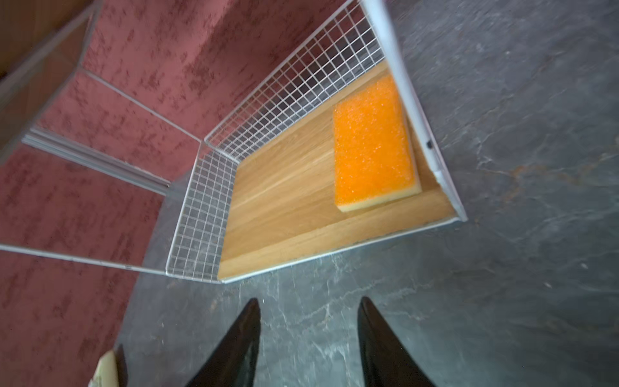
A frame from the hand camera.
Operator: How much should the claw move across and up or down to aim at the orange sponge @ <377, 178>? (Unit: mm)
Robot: 60mm right, then 15mm up
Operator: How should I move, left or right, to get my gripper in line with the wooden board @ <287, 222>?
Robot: left
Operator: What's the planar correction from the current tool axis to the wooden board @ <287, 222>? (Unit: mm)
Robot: 19mm left, then 60mm down
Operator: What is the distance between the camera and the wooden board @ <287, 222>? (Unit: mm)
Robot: 252mm
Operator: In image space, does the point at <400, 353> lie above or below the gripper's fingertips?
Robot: below
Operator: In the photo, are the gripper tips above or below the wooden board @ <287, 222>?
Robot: below
